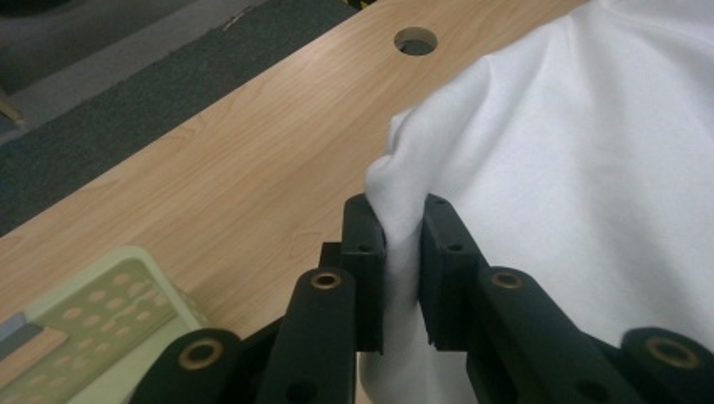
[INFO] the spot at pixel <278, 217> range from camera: 0.311 m
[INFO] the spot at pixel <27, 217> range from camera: 0.990 m
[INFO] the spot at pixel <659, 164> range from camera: 0.132 m
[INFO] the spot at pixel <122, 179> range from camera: 0.334 m
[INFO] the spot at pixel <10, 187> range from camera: 1.038 m
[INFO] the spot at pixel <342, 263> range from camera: 0.077 m
